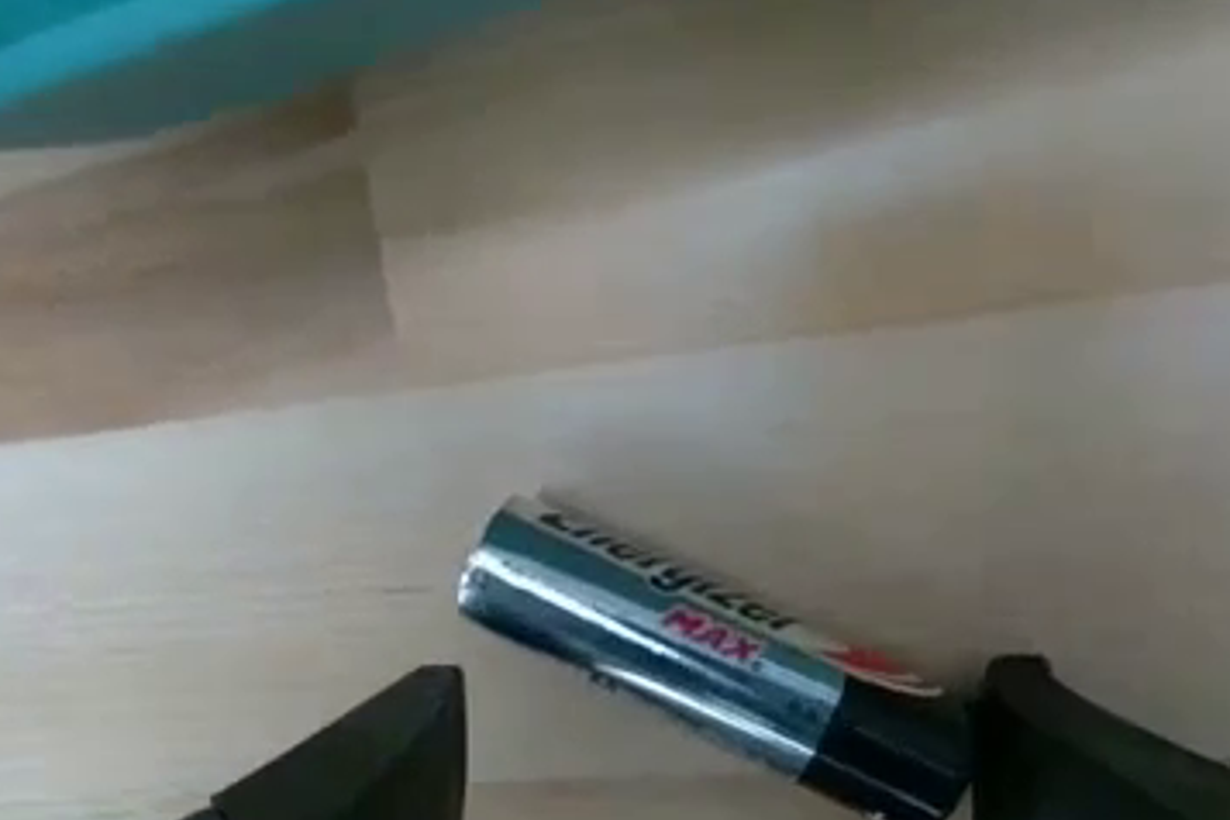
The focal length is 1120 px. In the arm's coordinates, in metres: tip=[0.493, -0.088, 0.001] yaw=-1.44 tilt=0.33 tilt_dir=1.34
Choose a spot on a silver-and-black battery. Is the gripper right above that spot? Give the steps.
Silver-and-black battery: at (708, 666)
Going straight down, the gripper lands at: (715, 716)
Gap right in the picture ≈ 0.002 m
Gap up in the picture ≈ 0.010 m
Picture right, in the arm's axes = (cos(yaw), sin(yaw)) = (cos(-1.44), sin(-1.44)) = (0.130, -0.991)
Picture up, in the arm's axes = (-sin(yaw), cos(yaw)) = (0.991, 0.130)
Move = gap right * picture right + gap up * picture up = 0.002 * (0.130, -0.991) + 0.010 * (0.991, 0.130) = (0.010, -0.001) m
New position = tip + move = (0.493, -0.088) + (0.010, -0.001) = (0.503, -0.089) m
Distance to move = sqrt(0.010^2 + (-0.001)^2) = 0.010 m
Lined up (within 0.02 m)? 0.010 < 0.02, so yes
